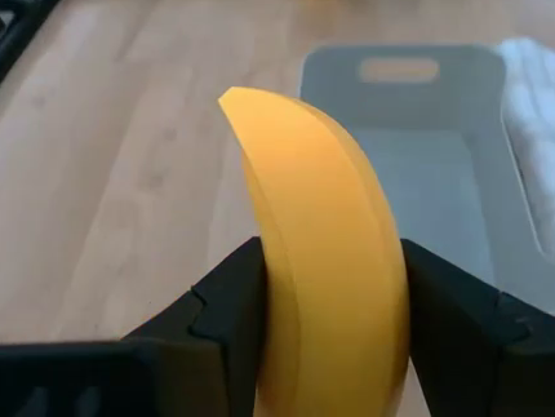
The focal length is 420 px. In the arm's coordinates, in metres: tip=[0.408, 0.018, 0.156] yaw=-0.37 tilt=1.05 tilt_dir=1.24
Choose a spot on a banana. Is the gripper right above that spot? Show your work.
Banana: pixel (322, 243)
Going straight down, the gripper lands at: (337, 261)
Offset right in the picture: about -0.004 m
Offset up in the picture: about -0.010 m (measured parallel to the ground, though from here the point appears above the landing spot)
Picture right, in the arm's axes = (cos(yaw), sin(yaw)) = (cos(-0.37), sin(-0.37)) = (0.932, -0.362)
Picture up, in the arm's axes = (-sin(yaw), cos(yaw)) = (0.362, 0.932)
Move = offset right * picture right + offset up * picture up = -0.004 * (0.932, -0.362) + (-0.010) * (0.362, 0.932) = (-0.007, -0.008) m
Target = tip + move = (0.408, 0.018) + (-0.007, -0.008) = (0.401, 0.010) m
Distance to move = sqrt((-0.007)^2 + (-0.008)^2) = 0.011 m
Lined up (within 0.02 m)? 0.011 < 0.02, so yes
